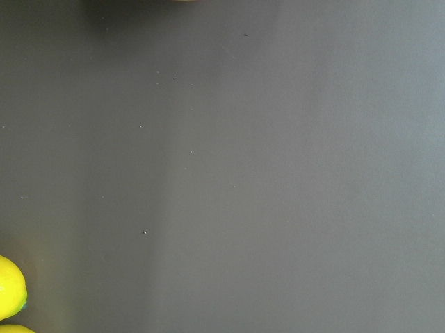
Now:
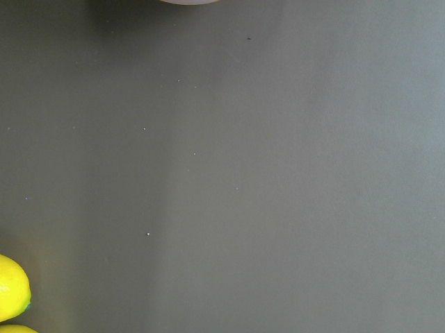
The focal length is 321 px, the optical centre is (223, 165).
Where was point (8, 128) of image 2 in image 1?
[3, 126]
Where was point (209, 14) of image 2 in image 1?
[205, 11]
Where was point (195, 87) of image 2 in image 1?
[192, 84]
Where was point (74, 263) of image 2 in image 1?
[70, 262]
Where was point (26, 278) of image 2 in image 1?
[22, 277]
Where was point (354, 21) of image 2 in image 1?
[351, 17]
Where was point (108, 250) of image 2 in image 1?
[104, 249]
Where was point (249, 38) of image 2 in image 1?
[245, 34]
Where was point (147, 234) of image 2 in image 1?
[144, 232]
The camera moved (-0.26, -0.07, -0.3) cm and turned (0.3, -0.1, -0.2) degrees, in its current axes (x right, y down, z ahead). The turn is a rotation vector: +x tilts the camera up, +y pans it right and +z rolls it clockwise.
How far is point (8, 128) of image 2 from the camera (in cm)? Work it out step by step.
Same point in image 1: (3, 126)
Lens distortion: small
With the camera's turn undone = (3, 126) rotated by (-0.3, 0.1, 0.2) degrees = (4, 127)
Parallax in x = 4 - 8 = -4 px, too small to triangulate
Depth by eye ≈ 34.6 cm
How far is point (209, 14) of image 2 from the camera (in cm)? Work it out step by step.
Same point in image 1: (205, 11)
Lens distortion: small
With the camera's turn undone = (205, 11) rotated by (-0.3, 0.1, 0.2) degrees = (206, 13)
Parallax in x = 206 - 209 = -3 px, too small to triangulate
Depth by eye ≈ 33.5 cm
